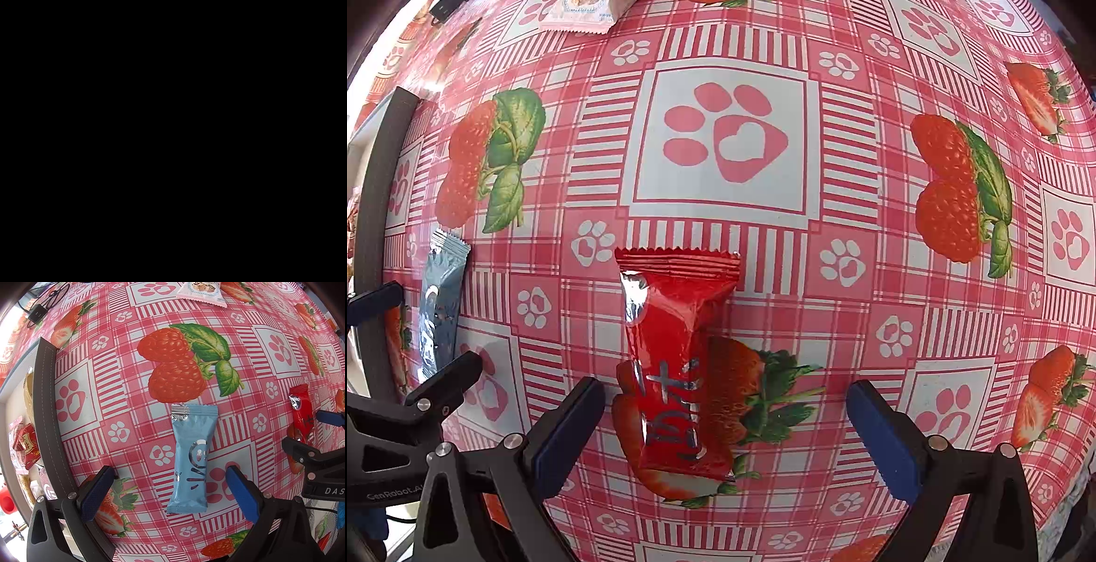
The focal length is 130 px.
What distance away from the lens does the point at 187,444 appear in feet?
0.38

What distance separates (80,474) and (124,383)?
0.13 meters

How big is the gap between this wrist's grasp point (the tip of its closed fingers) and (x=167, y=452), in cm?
1.1

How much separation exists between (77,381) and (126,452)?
0.11 m

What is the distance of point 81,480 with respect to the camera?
5.36 inches

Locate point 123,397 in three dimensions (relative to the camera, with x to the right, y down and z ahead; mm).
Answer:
(-48, -32, 130)

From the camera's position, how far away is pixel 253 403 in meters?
0.13

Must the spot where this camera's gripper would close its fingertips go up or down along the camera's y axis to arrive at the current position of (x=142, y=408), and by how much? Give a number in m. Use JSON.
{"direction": "up", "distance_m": 0.054}

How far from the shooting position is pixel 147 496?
5.34 inches

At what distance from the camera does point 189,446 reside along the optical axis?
0.374ft

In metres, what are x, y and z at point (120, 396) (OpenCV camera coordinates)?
(-0.051, -0.033, 0.130)

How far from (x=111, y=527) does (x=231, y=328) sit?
1.058 ft

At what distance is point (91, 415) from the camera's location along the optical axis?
0.13 metres

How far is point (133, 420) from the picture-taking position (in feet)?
0.43

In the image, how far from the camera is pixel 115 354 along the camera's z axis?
127 mm

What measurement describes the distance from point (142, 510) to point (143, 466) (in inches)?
2.41

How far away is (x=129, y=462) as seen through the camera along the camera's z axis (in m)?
0.13

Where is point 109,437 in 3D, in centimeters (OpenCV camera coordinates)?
(-6.5, 1.0, 13.2)

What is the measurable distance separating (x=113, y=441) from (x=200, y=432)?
90 mm

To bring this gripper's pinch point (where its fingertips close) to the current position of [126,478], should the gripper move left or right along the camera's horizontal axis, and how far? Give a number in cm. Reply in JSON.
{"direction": "left", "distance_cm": 4.8}

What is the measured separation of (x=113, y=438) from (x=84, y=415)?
0.154ft

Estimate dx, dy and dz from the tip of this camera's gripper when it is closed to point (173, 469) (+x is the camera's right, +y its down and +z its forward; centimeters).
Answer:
(0.4, 0.8, 0.3)
